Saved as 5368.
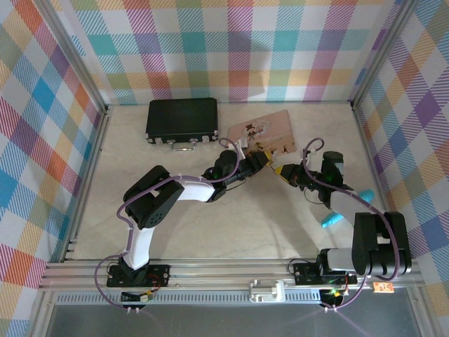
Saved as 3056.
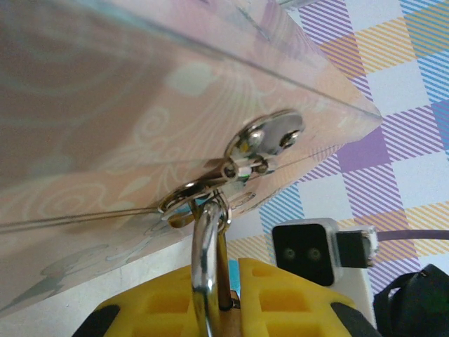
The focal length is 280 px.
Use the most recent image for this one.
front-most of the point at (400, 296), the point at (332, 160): the point at (400, 296)
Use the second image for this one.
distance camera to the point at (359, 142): 527mm
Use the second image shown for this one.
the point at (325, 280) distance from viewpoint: 179mm
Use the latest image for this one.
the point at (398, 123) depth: 509mm
